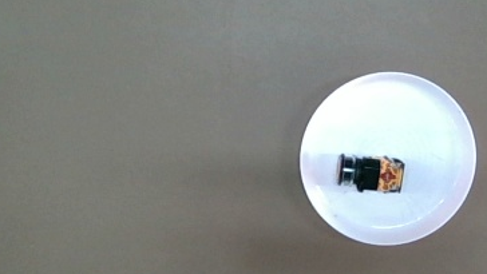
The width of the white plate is 0.18 m.
